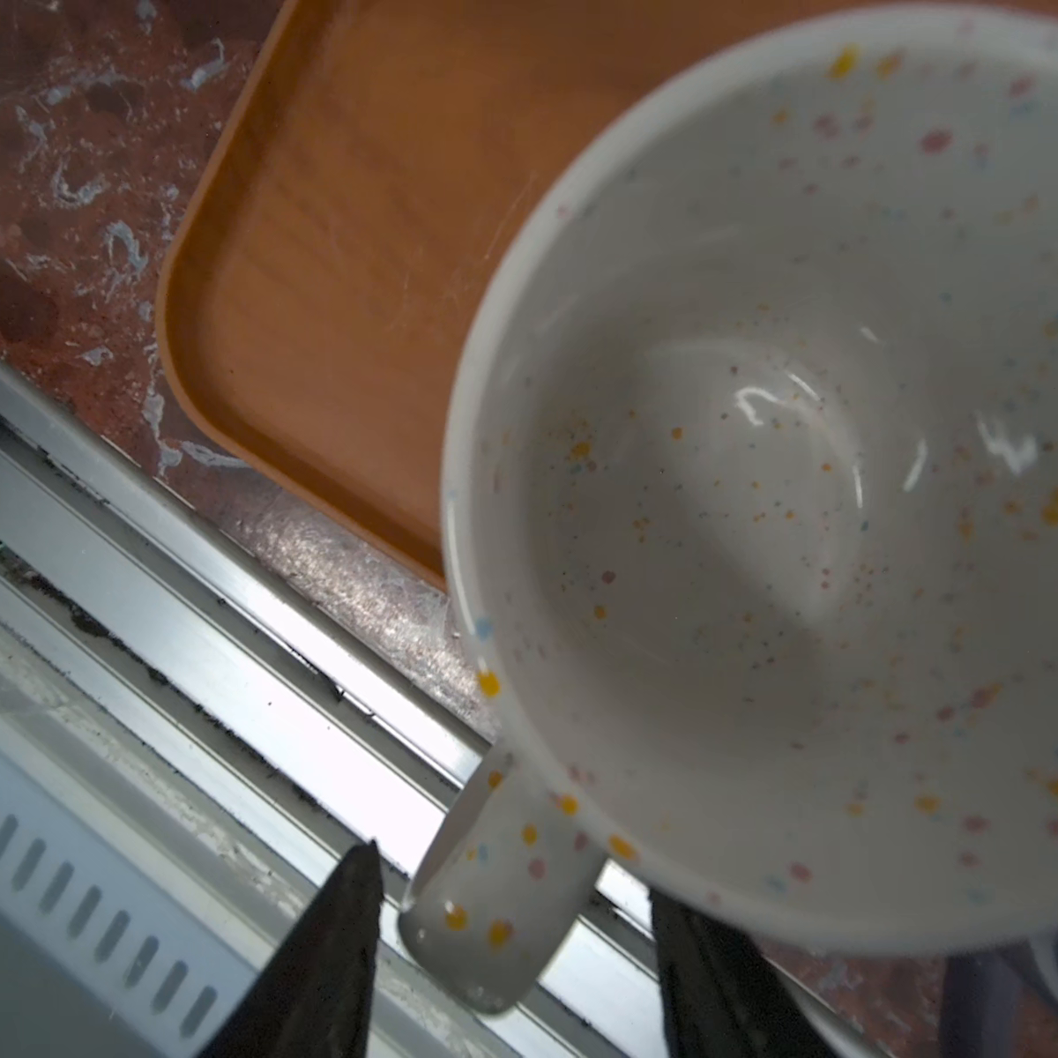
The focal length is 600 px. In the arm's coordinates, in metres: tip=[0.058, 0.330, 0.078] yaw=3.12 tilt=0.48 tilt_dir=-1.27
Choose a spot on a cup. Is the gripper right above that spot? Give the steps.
Cup: pixel (850, 482)
Going straight down, the gripper lands at: (500, 874)
Offset right in the image ≈ 0.073 m
Offset up in the image ≈ 0.061 m
Image right, in the arm's axes = (cos(yaw), sin(yaw)) = (cos(3.12), sin(3.12)) = (-1.000, 0.022)
Image up, in the arm's axes = (-sin(yaw), cos(yaw)) = (-0.022, -1.000)
Move = offset right × image right + offset up × image up = 0.073 × (-1.000, 0.022) + 0.061 × (-0.022, -1.000) = (-0.074, -0.059) m
Goal = tip + move = (0.058, 0.330) + (-0.074, -0.059) = (-0.016, 0.271) m
Distance to move = √((-0.074)² + (-0.059)²) = 0.095 m
Lined up (within 0.02 m)? 0.095 ≥ 0.02, so no
